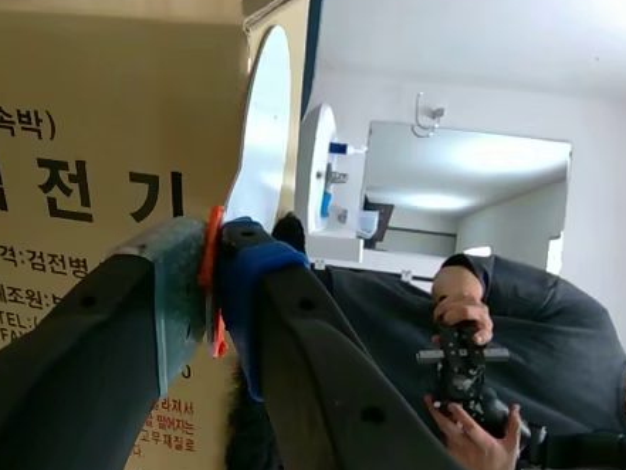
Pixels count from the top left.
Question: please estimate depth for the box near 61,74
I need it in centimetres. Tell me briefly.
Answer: The depth of the box near 61,74 is 13.6 centimetres.

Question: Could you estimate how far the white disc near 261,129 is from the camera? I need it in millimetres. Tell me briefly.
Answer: Along the camera's viewing axis, the white disc near 261,129 is 151 millimetres out.

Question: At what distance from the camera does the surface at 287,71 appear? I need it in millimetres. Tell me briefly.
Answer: The surface at 287,71 lies at roughly 168 millimetres from the camera.

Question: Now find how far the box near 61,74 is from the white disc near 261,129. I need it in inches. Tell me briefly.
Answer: The estimated distance from the box near 61,74 to the white disc near 261,129 is 2.1 inches.

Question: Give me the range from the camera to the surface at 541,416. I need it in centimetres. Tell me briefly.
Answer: The surface at 541,416 has a depth from the camera of 98.1 centimetres.

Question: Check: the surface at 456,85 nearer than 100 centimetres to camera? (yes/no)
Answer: no

